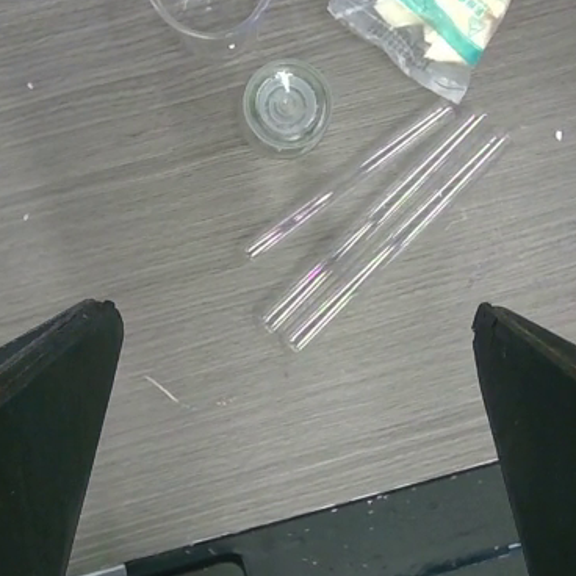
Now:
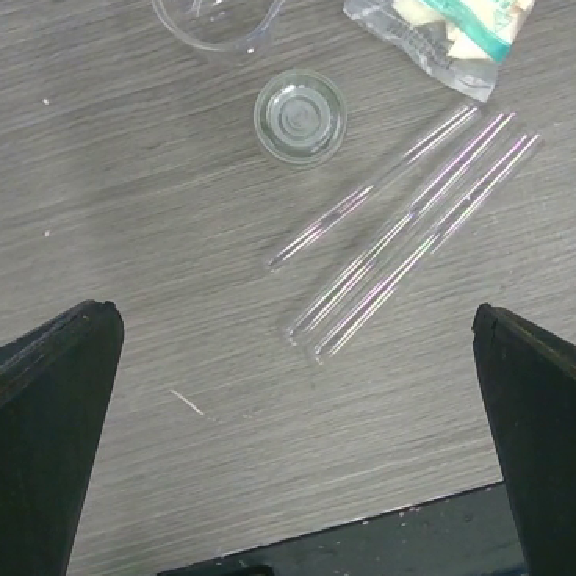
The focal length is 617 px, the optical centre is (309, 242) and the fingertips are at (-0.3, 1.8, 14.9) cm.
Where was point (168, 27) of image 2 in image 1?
[159, 14]
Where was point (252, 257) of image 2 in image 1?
[231, 246]
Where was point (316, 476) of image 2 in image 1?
[287, 464]
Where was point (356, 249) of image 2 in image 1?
[332, 241]
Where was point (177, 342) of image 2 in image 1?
[153, 328]
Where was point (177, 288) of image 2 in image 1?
[155, 275]
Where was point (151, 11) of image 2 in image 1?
[139, 1]
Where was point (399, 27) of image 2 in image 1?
[380, 28]
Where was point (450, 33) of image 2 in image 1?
[427, 36]
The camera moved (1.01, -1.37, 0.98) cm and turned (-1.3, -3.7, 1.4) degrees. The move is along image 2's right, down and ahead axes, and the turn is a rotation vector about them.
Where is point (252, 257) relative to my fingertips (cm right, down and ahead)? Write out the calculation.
Same point in image 1: (231, 246)
Lens distortion: small
With the camera's turn undone = (231, 246) rotated by (1.3, 3.7, -1.4) degrees = (271, 233)
Disparity in y = 233 - 257 = -24 px
Pixels from centre = 233 - 242 = -9 px
Depth = (focal length * move down - pixels from centre * move ahead) / disparity = (617 * (-1.37) - (-9) * 0.98) / (-24) = (-845.29 - (-8.82)) / (-24) = -836.47 / (-24) = 34.9 cm
Right of the camera = (x - centre x) * depth / focal length = (252 - 309) * 34.9 / 617 = -3.2 cm
Down from the camera = (y - centre y) * depth / focal length = (257 - 242) * 34.9 / 617 = 0.8 cm
From the fingertips = (right, down, depth) - fingertips = (-3.2, 0.8, 34.9) - (-0.3, 1.8, 14.9) = (-2.9, -1.0, 20.0) cm
Between the fingers? no
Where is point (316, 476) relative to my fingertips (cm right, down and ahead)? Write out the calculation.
Same point in image 1: (287, 464)
Lens distortion: small
With the camera's turn undone = (287, 464) rotated by (1.3, 3.7, -1.4) degrees = (332, 448)
Disparity in y = 448 - 476 = -28 px
Pixels from centre = 448 - 242 = 206 px
Depth = (focal length * move down - pixels from centre * move ahead) / disparity = (617 * (-1.37) - 206 * 0.98) / (-28) = (-845.29 - 201.88) / (-28) = -1047.17 / (-28) = 37.4 cm
Right of the camera = (x - centre x) * depth / focal length = (316 - 309) * 37.4 / 617 = 0.4 cm
Down from the camera = (y - centre y) * depth / focal length = (476 - 242) * 37.4 / 617 = 14.2 cm
From the fingertips = (right, down, depth) - fingertips = (0.4, 14.2, 37.4) - (-0.3, 1.8, 14.9) = (0.7, 12.4, 22.5) cm
Between the fingers? no
